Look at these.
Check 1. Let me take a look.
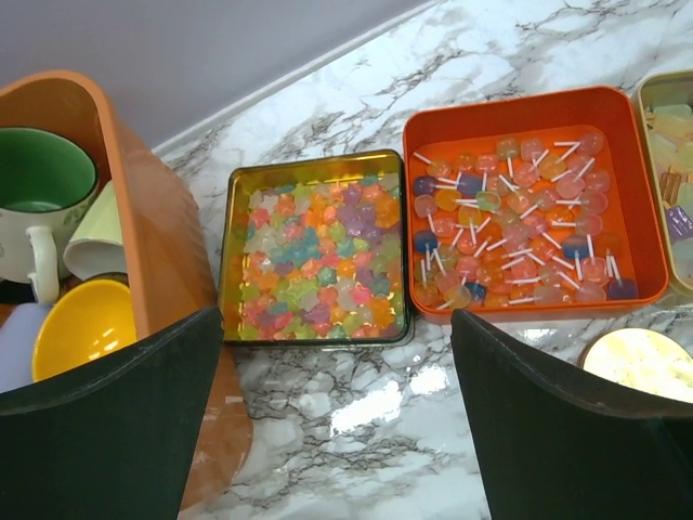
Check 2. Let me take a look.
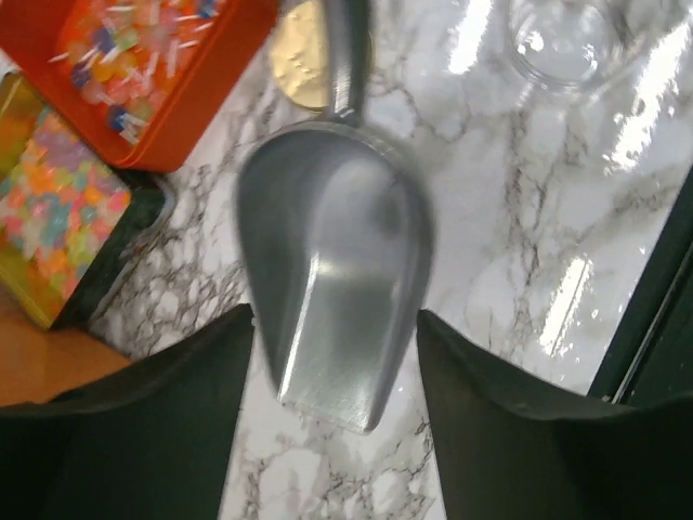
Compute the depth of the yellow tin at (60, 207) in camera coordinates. approx. 41.5 cm
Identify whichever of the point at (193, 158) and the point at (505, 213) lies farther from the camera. the point at (193, 158)
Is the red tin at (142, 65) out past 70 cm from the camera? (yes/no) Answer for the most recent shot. no
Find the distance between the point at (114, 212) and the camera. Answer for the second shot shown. approx. 39.5 cm
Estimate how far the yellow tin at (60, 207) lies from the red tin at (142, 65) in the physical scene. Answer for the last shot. approx. 16.4 cm
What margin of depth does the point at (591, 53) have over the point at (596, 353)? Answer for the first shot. approx. 8.3 cm
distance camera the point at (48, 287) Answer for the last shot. approx. 42.5 cm
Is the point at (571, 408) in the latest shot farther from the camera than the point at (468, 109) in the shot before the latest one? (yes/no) no
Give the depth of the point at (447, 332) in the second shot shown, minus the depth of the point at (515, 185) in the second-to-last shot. -27.6 cm
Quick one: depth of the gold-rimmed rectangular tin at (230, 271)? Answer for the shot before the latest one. approx. 40.9 cm
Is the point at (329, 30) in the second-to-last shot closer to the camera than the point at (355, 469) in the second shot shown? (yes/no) no
